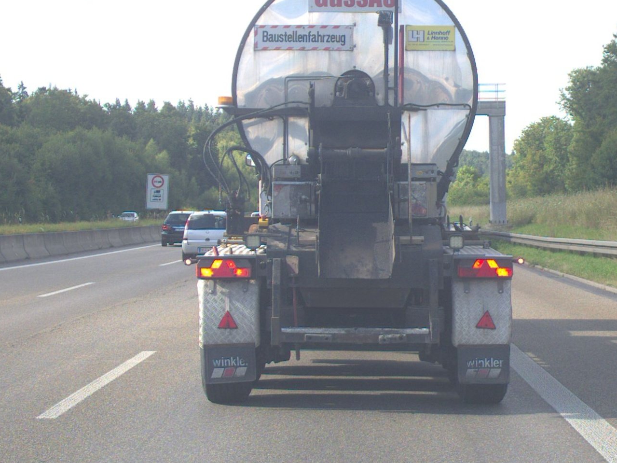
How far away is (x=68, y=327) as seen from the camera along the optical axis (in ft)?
71.2

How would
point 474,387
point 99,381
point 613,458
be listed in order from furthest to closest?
1. point 99,381
2. point 474,387
3. point 613,458

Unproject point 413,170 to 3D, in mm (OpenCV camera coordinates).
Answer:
(832, -482, 13137)

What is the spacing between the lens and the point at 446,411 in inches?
502

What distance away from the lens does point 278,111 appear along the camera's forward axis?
1289 cm

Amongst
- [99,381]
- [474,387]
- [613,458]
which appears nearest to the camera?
[613,458]

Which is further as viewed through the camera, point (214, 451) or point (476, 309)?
point (476, 309)

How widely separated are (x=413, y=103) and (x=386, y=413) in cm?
246

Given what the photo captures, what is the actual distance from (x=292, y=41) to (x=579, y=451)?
4.31m

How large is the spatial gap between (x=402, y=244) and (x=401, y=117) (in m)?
1.04

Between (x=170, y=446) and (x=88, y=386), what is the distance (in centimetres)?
375

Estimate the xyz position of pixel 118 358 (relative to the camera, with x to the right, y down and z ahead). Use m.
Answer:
(-1.97, 1.31, 17.19)

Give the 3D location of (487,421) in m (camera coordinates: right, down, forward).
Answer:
(1.34, 1.41, 12.34)

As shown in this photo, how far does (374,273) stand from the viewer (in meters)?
12.3

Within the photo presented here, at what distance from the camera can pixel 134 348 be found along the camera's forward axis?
60.7 feet

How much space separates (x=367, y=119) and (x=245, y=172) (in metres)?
1.16

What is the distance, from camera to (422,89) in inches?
518

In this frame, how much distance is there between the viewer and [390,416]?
1240 cm

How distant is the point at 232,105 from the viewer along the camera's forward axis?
13.0 m

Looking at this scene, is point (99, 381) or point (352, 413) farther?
point (99, 381)

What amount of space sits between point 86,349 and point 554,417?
749 cm

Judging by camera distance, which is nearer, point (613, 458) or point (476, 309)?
point (613, 458)

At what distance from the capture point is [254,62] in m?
13.2
